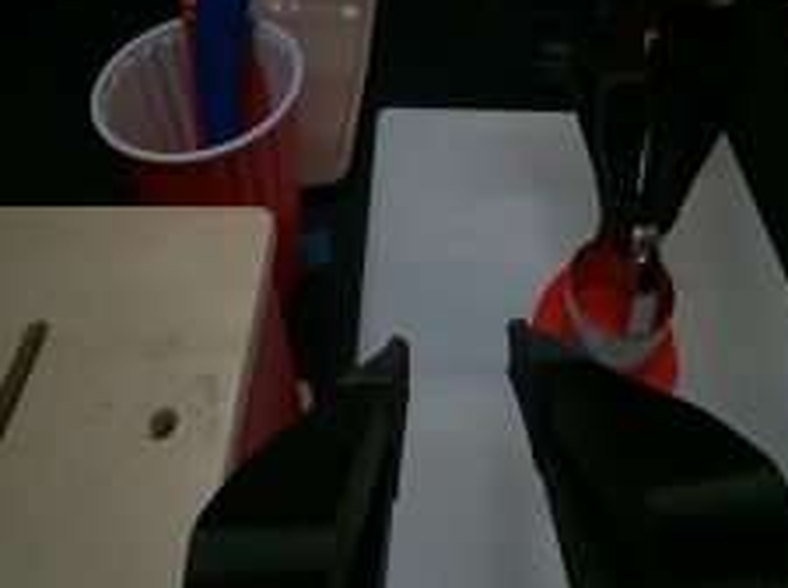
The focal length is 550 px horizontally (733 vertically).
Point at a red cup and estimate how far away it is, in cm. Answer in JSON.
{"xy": [141, 99], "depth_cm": 27.8}
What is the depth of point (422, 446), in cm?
27.7
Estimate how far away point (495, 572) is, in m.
0.246
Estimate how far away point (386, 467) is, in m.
0.116
